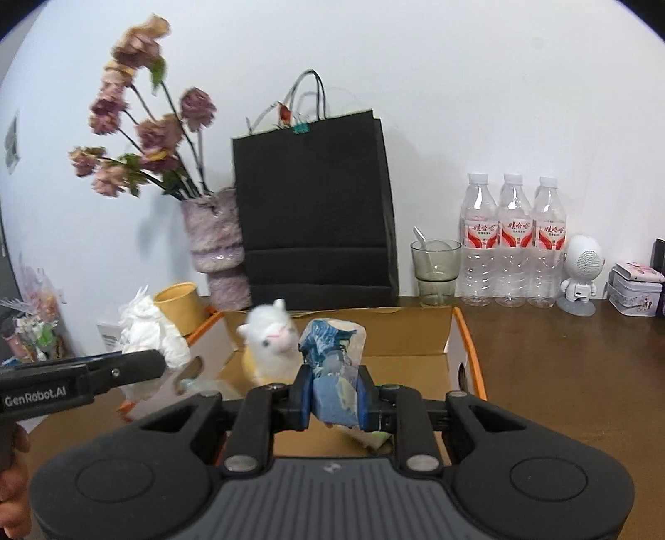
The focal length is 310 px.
Prompt: Give the depth of pixel 486,227 relative to the camera. (in centimetres)
Response: 43.9 cm.

Prompt: Give the depth of pixel 281,106 relative to the camera. (in centimetres)
Response: 44.4 cm.

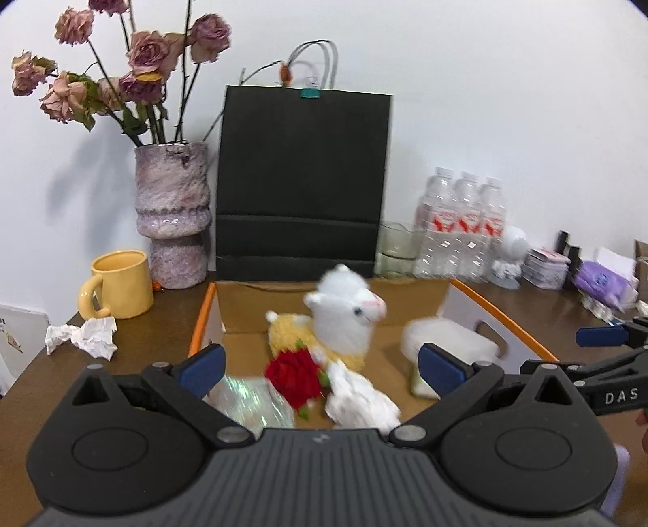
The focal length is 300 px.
Prompt: Give the depth of pixel 292,369 relative to the camera. (in centimetres)
Response: 25.7 cm.

Prompt: Give the depth of pixel 248,494 relative to the camera. (in centimetres)
Response: 4.1 cm.

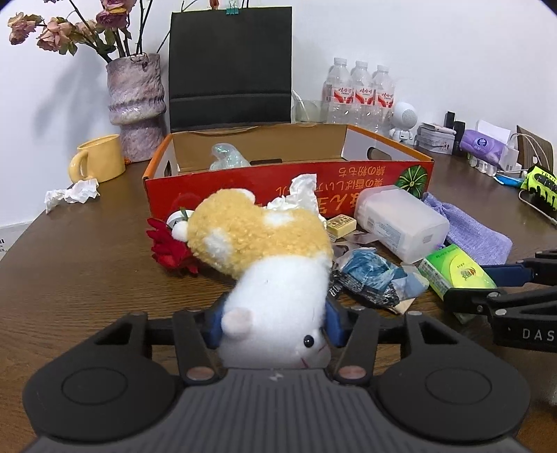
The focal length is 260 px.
Prompt: Give the depth of pixel 212,103 relative to the camera. (in centimetres)
Response: 47.2 cm.

Prompt: Give the depth of pixel 296,302 relative to the camera. (in centimetres)
Response: 12.0 cm.

